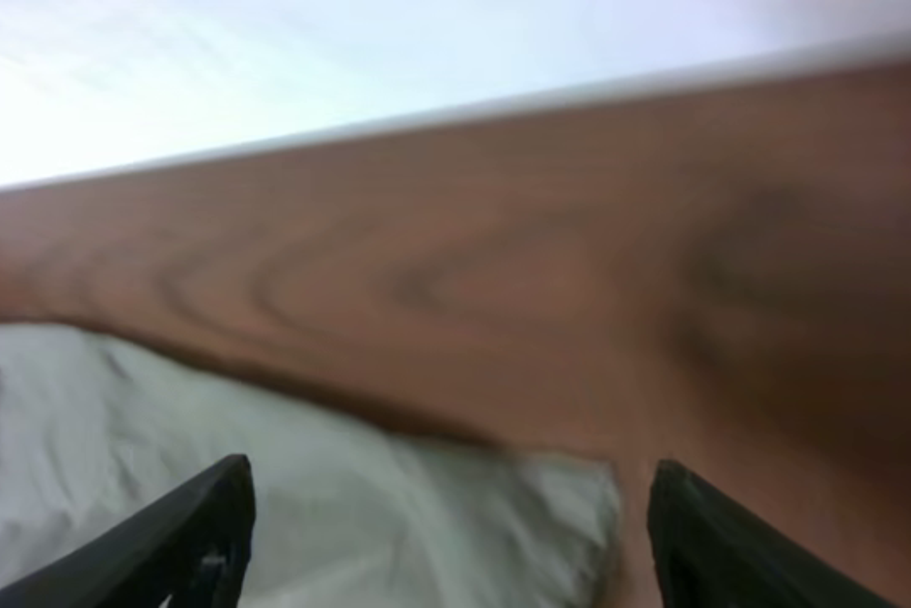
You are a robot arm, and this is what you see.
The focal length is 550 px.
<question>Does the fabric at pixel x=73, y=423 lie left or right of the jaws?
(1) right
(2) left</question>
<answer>(2)</answer>
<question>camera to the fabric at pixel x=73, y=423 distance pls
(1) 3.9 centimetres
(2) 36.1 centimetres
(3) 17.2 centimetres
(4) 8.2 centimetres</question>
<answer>(2)</answer>
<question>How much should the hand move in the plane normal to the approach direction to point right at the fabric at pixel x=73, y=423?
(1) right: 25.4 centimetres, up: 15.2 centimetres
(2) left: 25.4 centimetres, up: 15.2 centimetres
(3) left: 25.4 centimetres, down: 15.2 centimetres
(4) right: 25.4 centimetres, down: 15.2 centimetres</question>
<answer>(3)</answer>
